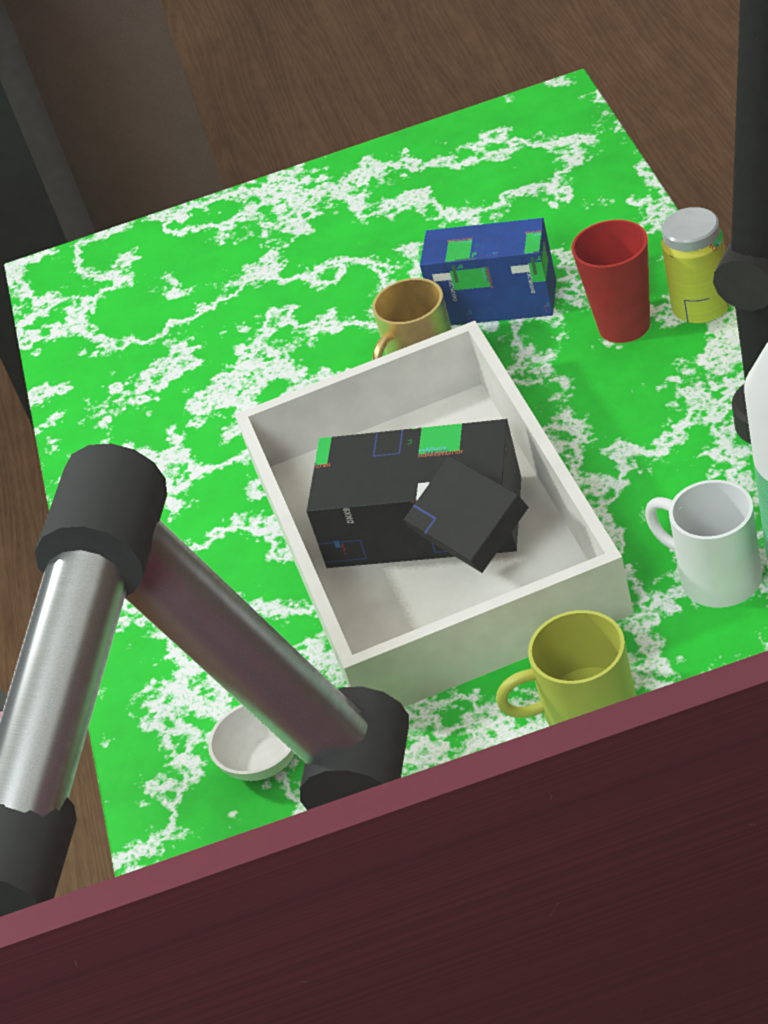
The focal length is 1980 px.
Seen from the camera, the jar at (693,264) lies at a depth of 1.97 metres.
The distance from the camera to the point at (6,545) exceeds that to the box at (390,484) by 1.12 metres.
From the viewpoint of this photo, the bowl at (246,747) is 1.76 metres away.
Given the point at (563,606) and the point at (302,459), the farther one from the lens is the point at (302,459).
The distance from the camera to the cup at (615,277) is 1.97 metres.
